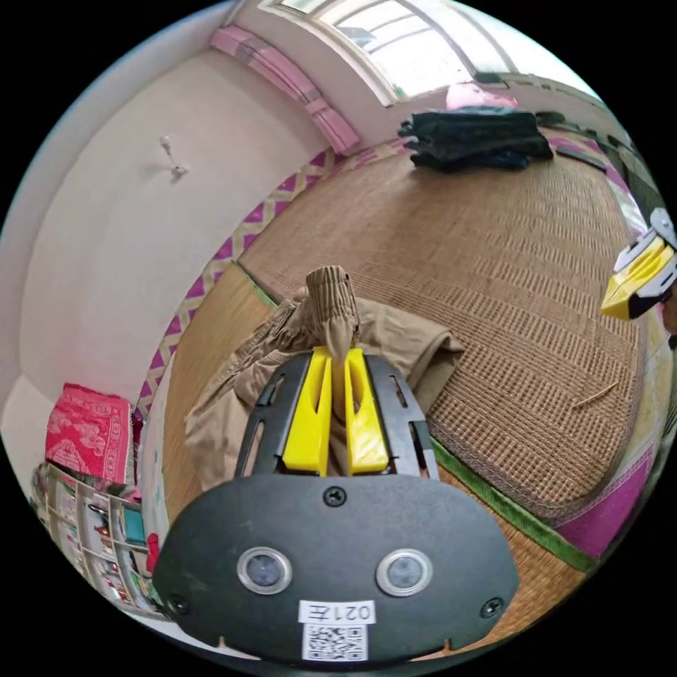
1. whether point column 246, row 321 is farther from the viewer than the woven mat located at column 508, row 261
Yes.
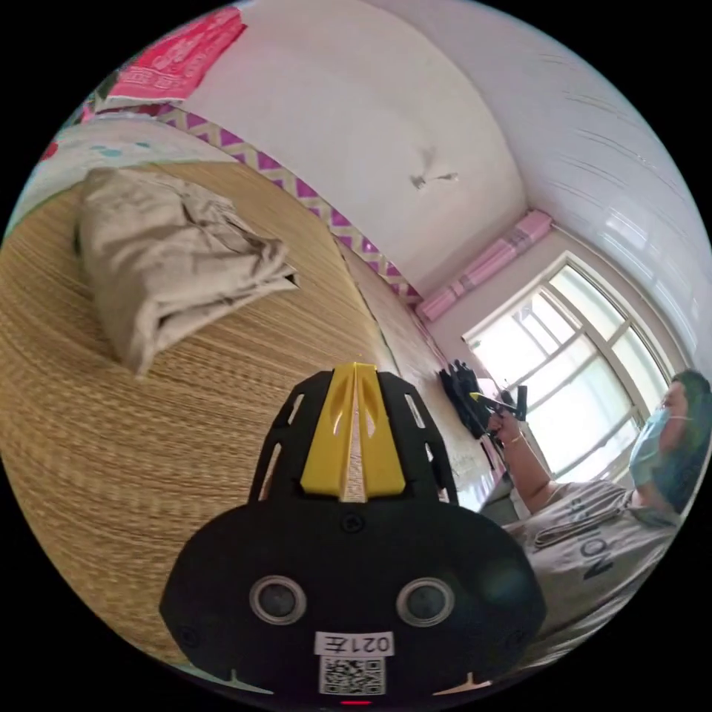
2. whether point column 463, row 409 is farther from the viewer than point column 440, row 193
No.
